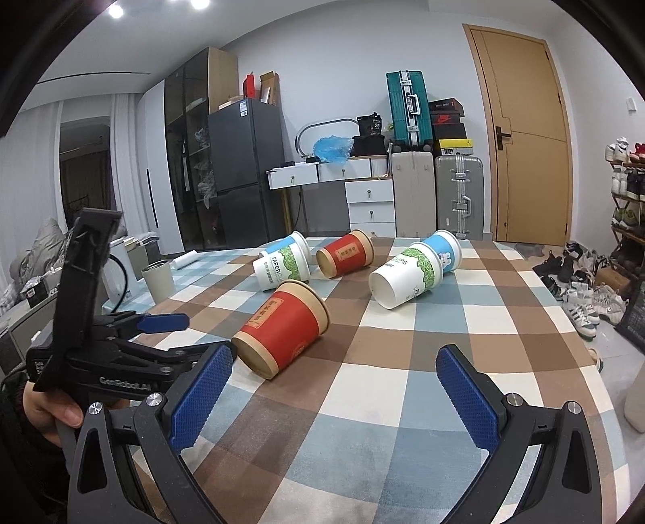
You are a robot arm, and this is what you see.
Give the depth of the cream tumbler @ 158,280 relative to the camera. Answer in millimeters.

roughly 552 mm

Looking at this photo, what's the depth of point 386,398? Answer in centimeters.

roughly 19.9 cm

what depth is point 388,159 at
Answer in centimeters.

roughly 179.3 cm

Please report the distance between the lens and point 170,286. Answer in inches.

roughly 23.1 in

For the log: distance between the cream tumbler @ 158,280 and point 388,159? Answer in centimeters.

roughly 181.6 cm

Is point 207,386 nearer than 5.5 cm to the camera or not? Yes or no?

no

